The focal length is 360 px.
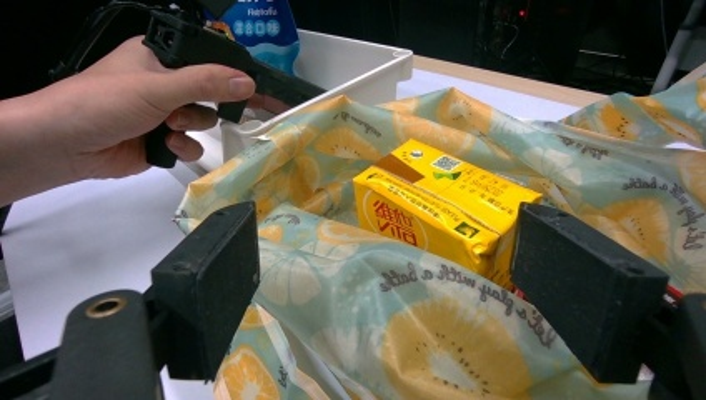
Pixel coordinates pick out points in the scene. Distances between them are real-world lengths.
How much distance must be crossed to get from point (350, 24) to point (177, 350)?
1.67 m

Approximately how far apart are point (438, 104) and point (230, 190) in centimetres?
14.3

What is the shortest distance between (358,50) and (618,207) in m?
0.29

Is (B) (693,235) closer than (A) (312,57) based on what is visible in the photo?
Yes

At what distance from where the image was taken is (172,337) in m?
0.07

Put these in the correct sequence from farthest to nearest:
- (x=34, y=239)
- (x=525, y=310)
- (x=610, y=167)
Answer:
(x=34, y=239)
(x=610, y=167)
(x=525, y=310)

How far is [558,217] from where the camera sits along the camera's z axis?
0.09m

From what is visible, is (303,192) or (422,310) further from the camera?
(303,192)

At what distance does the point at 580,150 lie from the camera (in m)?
0.20

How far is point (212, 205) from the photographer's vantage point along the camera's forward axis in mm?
183

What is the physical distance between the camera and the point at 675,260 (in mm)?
157

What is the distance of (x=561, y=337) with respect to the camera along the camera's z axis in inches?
3.22

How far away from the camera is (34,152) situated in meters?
0.22

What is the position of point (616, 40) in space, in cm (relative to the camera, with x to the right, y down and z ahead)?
(127.9, -76.7, 173.6)

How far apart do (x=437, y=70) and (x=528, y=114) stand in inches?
8.03

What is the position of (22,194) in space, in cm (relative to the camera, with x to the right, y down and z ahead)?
(-21.3, -0.3, 23.2)

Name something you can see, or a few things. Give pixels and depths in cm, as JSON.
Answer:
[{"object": "bag", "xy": [350, 307], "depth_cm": 11.1}]

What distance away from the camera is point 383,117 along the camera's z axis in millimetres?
214
